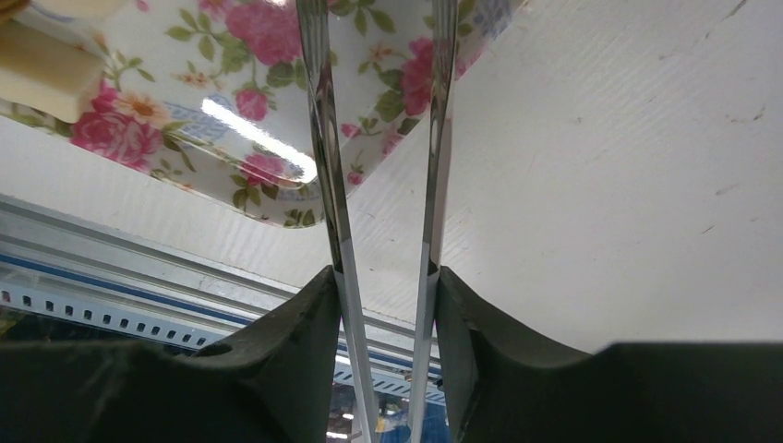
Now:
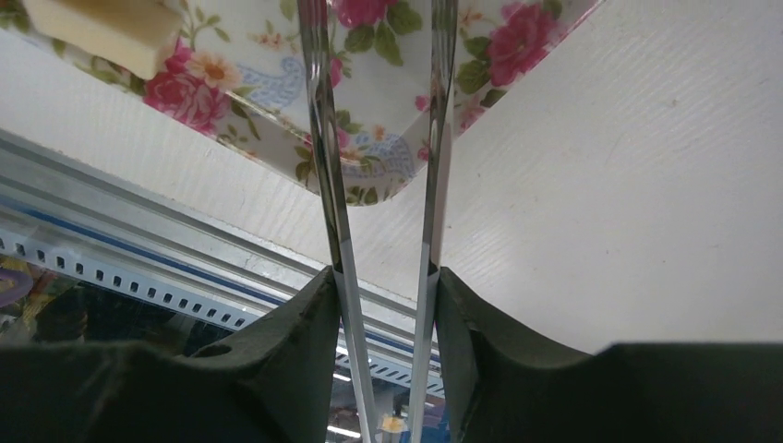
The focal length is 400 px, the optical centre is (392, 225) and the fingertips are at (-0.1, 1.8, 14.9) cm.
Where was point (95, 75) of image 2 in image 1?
[17, 119]
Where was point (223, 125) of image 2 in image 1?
[156, 159]
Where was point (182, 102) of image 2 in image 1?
[112, 141]
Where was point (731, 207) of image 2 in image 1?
[646, 208]
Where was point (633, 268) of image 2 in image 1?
[569, 266]
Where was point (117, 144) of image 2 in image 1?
[52, 180]
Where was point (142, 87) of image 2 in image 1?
[68, 128]
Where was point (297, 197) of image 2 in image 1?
[241, 221]
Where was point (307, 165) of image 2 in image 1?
[245, 192]
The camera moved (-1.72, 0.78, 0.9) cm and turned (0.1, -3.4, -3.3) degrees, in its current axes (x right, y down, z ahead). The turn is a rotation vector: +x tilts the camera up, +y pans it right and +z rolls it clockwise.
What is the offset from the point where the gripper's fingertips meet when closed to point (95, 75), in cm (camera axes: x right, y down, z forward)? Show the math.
In image 1: (17, 119)
Lens distortion: small
With the camera's turn undone = (17, 119) rotated by (-0.1, 3.4, 3.3) degrees = (66, 105)
Disparity in y = 105 - 75 = 30 px
Pixels from centre = 105 - 225 = -120 px
Depth = (focal length × move down - pixels from centre × move ahead) / disparity = (400 × 0.78 - (-120) × 0.9) / 30 = (312 - (-108)) / 30 = 420 / 30 = 14.0 cm
Right of the camera = (x - centre x) × depth / focal length = (95 - 392) × 14.0 / 400 = -10.4 cm
Down from the camera = (y - centre y) × depth / focal length = (75 - 225) × 14.0 / 400 = -5.2 cm
Offset = (right, down, depth) - fingertips = (-10.4, -5.2, 14.0) - (-0.1, 1.8, 14.9) = (-10.3, -7.0, -0.9) cm
Would closing now pinch that exact spot? no
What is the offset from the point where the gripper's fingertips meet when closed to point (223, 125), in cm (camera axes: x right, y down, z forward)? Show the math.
In image 1: (156, 159)
Lens distortion: small
With the camera's turn undone = (156, 159) rotated by (-0.1, 3.4, 3.3) degrees = (191, 149)
Disparity in x = 191 - 223 = -32 px
Pixels from centre = 191 - 392 = -201 px
Depth = (focal length × move right - pixels from centre × move ahead) / disparity = (400 × (-1.72) - (-201) × 0.9) / (-32) = (-688 - (-180.9)) / (-32) = -507.1 / (-32) = 15.8 cm
Right of the camera = (x - centre x) × depth / focal length = (223 - 392) × 15.8 / 400 = -6.7 cm
Down from the camera = (y - centre y) × depth / focal length = (125 - 225) × 15.8 / 400 = -4.0 cm
Offset = (right, down, depth) - fingertips = (-6.7, -4.0, 15.8) - (-0.1, 1.8, 14.9) = (-6.6, -5.8, 0.9) cm
Would closing now pinch that exact spot? no
